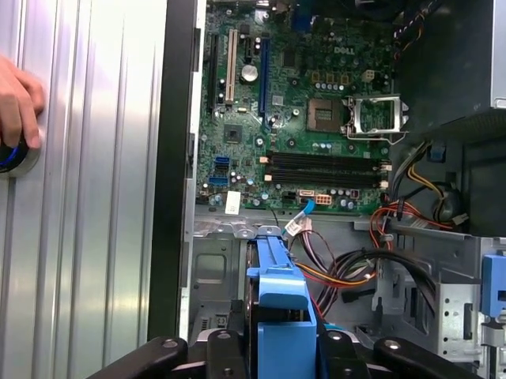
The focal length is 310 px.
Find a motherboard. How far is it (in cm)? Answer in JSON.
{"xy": [283, 73], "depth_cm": 38.1}
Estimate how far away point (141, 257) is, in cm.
38.0
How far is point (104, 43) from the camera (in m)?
0.381
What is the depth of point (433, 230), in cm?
29.2
